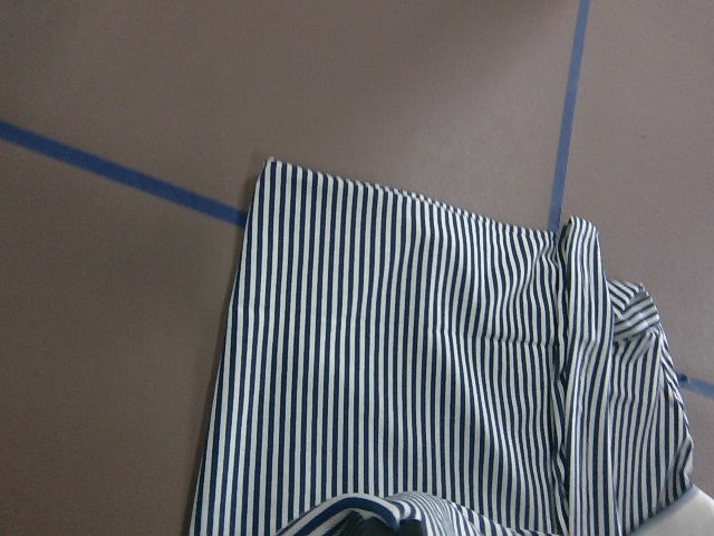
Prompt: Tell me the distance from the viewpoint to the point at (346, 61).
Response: Estimated at 14.2 in.

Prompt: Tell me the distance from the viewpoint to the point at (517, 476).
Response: Estimated at 12.8 in.

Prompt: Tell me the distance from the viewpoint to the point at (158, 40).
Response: Estimated at 12.7 in.

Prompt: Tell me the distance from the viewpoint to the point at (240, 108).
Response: Estimated at 12.9 in.

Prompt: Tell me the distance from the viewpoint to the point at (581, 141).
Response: Estimated at 16.1 in.

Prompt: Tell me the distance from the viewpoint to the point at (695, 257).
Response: Estimated at 16.4 in.

